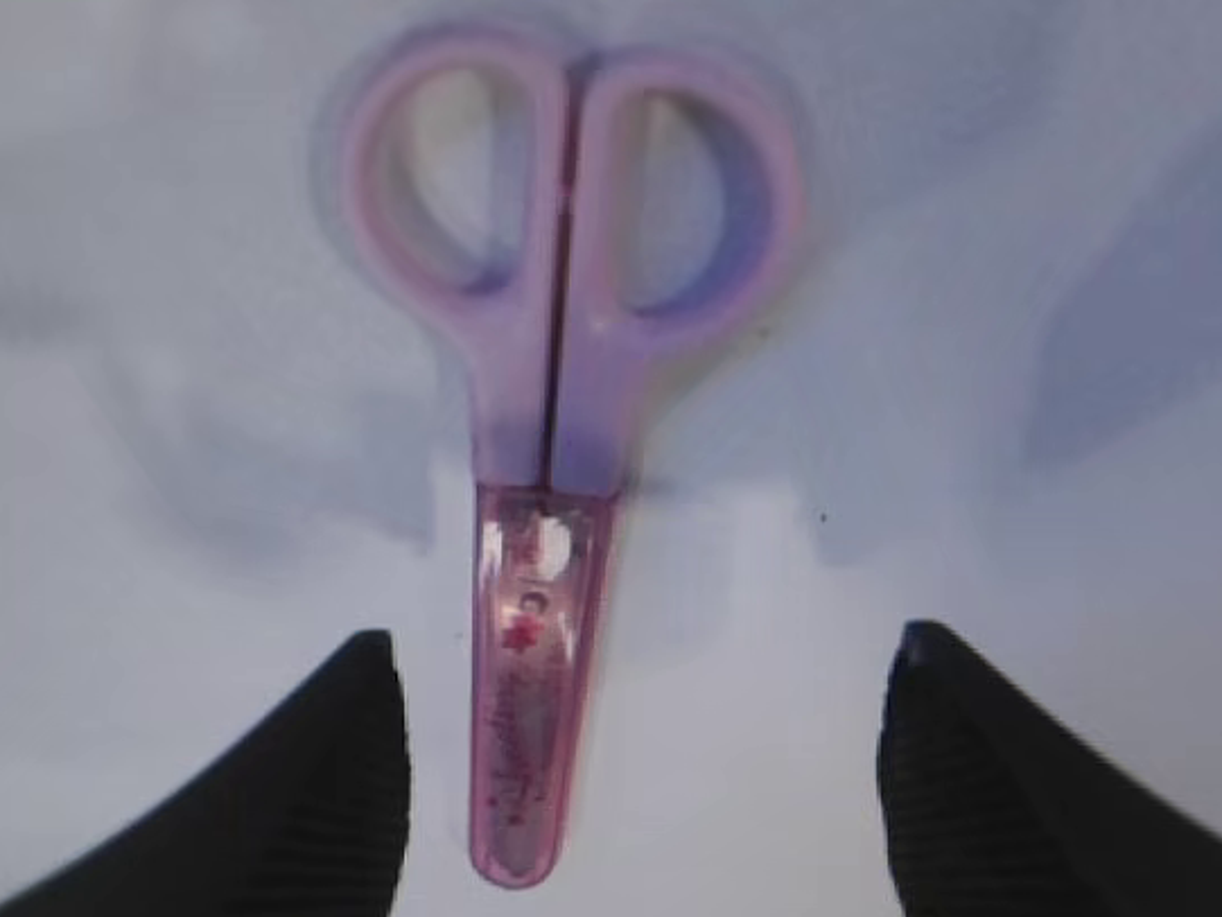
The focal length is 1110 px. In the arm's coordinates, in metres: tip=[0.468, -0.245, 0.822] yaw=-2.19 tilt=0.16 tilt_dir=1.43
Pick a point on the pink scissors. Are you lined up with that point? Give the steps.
Pink scissors: pixel (552, 409)
Going straight down, the gripper lands at: (666, 503)
Offset right in the picture: about -0.014 m
Offset up in the picture: about 0.015 m
Picture right, in the arm's axes = (cos(yaw), sin(yaw)) = (cos(-2.19), sin(-2.19)) = (-0.580, -0.814)
Picture up, in the arm's axes = (-sin(yaw), cos(yaw)) = (0.814, -0.580)
Move = offset right * picture right + offset up * picture up = -0.014 * (-0.580, -0.814) + 0.015 * (0.814, -0.580) = (0.020, 0.003) m
Goal = tip + move = (0.468, -0.245) + (0.020, 0.003) = (0.488, -0.242) m
Length of the move = sqrt(0.020^2 + 0.003^2) = 0.02022 m
Lined up (within 0.02 m)? 0.02022 >= 0.02, so no
